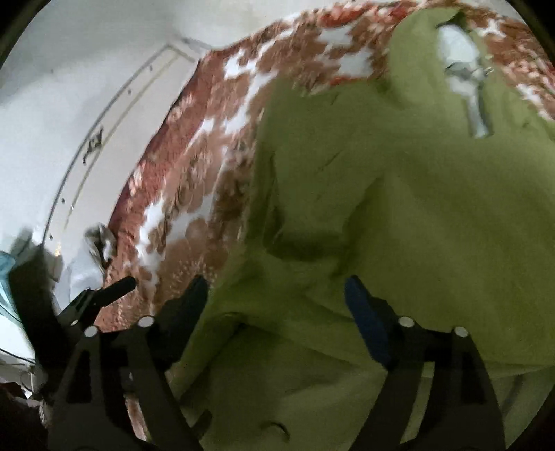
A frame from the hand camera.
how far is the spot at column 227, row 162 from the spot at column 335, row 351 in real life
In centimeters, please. 30.2 cm
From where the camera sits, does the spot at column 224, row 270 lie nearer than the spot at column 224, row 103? Yes
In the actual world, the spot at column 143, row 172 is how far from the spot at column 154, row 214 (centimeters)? 21.7 cm
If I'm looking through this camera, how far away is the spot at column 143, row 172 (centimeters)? 53.0 cm
